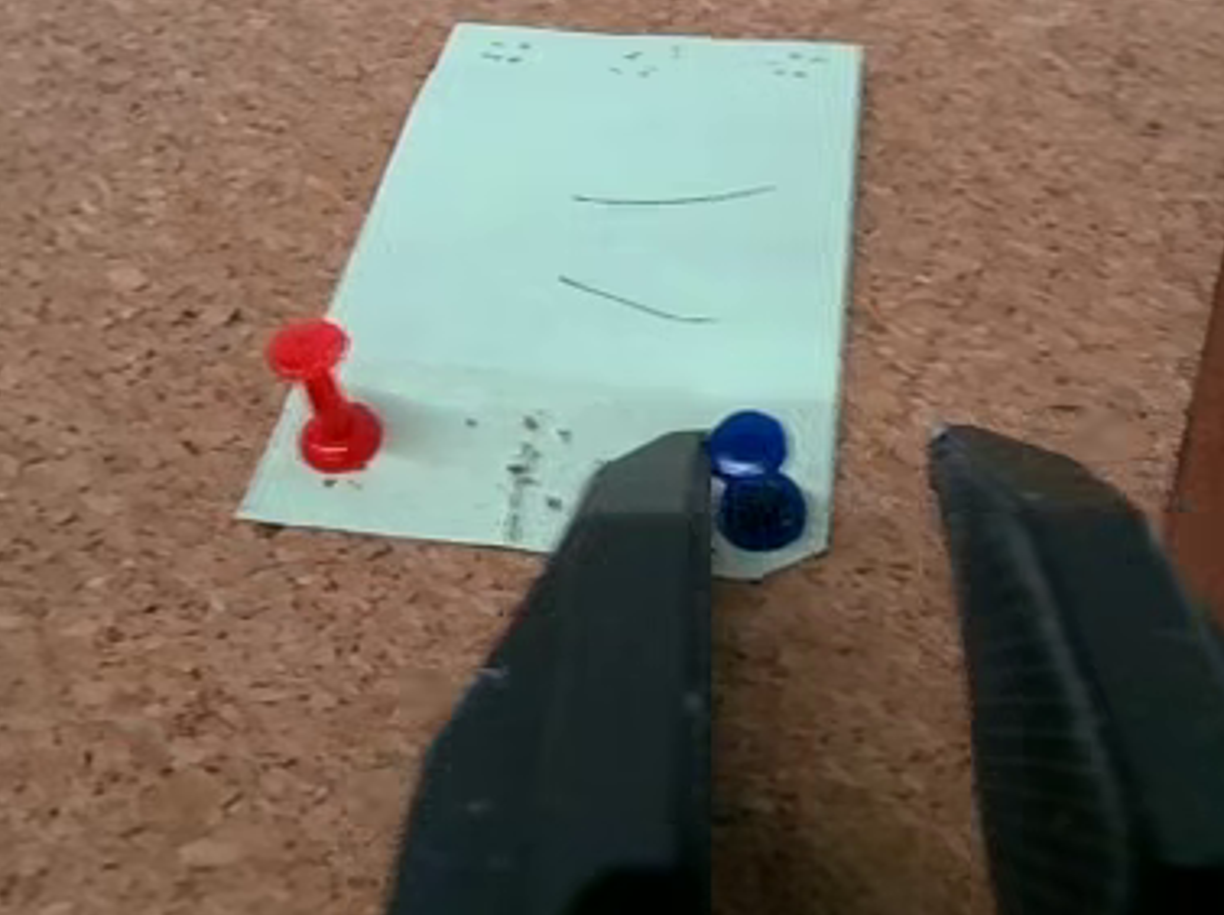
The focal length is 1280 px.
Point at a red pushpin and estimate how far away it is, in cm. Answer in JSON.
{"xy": [326, 400], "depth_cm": 10.8}
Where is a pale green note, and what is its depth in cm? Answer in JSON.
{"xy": [631, 244], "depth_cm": 13.3}
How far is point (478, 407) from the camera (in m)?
0.117
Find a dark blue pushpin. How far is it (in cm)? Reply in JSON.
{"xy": [751, 485], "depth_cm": 10.5}
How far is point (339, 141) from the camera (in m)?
0.143
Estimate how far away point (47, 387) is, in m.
0.117
